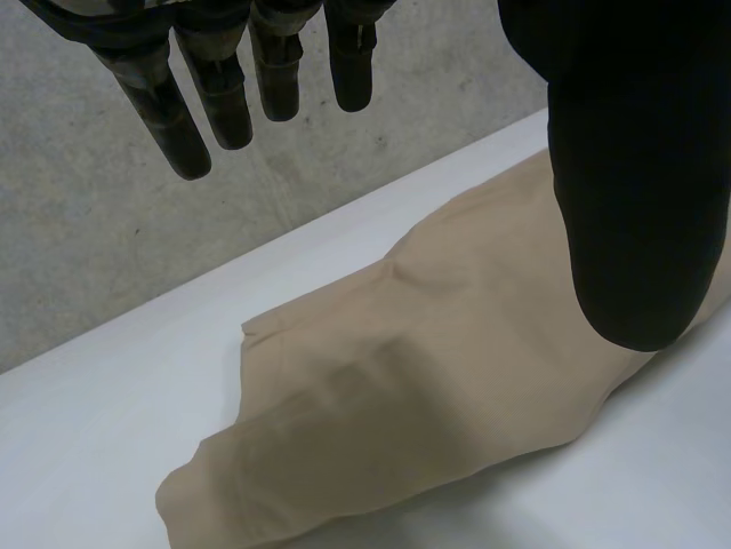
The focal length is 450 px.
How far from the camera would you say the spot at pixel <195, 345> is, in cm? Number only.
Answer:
53.8
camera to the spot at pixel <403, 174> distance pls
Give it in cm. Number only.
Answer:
81.6
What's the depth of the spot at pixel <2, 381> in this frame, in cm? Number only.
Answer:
58.6
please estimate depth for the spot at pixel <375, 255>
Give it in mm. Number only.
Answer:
599
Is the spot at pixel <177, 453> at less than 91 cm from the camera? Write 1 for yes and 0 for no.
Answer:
1
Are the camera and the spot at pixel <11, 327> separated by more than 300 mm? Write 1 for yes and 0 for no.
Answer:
1
